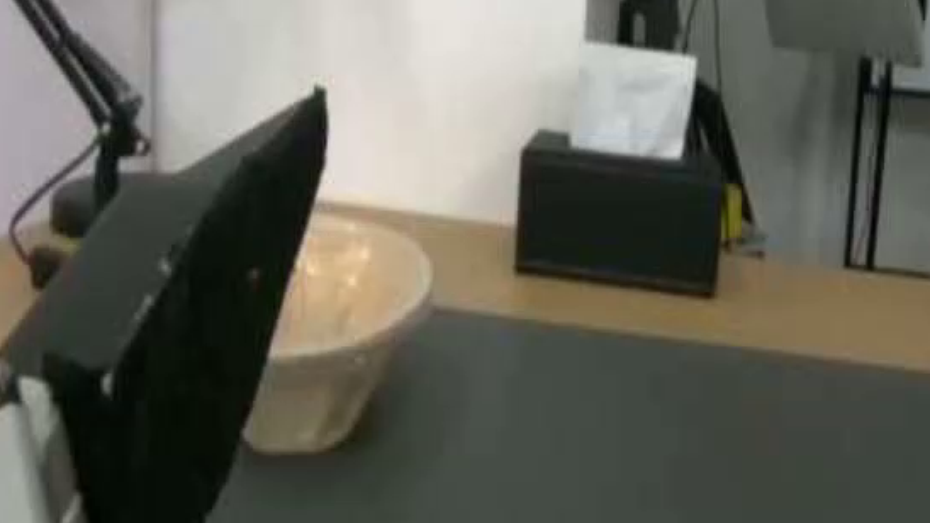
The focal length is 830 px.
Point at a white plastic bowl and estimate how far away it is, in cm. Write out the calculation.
Pixel: (360, 284)
Edge pixels: (307, 452), (381, 228)
Size in pixels = √((381 − 307)² + (452 − 228)²) = 236 px
True size ≈ 16.1 cm
Distance = focal length × true size ÷ size in pixels = 830 × 16.1 ÷ 236 = 56.6 cm
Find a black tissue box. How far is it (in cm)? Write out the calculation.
Pixel: (620, 221)
Edge pixels: (519, 199), (719, 226)
Size in pixels = √((719 − 519)² + (226 − 199)²) = 202 px
True size ≈ 19.3 cm
Distance = focal length × true size ÷ size in pixels = 830 × 19.3 ÷ 202 = 79.3 cm
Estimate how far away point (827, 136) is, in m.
3.028
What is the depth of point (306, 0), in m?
0.978
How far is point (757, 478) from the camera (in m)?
0.493
